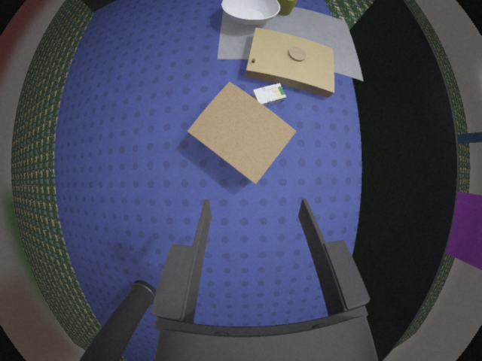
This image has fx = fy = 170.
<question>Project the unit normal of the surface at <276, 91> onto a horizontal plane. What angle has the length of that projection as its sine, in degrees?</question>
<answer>0</answer>
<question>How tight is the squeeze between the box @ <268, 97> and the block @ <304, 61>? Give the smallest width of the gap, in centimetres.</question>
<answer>1</answer>
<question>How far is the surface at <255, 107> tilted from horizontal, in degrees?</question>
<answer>0</answer>
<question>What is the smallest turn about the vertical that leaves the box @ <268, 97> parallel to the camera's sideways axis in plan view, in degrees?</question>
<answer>20</answer>
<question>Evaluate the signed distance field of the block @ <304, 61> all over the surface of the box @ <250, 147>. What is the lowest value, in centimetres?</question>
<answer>6</answer>
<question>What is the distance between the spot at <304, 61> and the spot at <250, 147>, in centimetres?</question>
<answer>26</answer>
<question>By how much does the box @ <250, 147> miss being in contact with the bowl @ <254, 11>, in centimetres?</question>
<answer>20</answer>
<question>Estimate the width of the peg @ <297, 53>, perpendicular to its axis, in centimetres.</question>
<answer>4</answer>
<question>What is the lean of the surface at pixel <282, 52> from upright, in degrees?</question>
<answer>90</answer>
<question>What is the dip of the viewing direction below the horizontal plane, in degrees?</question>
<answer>86</answer>
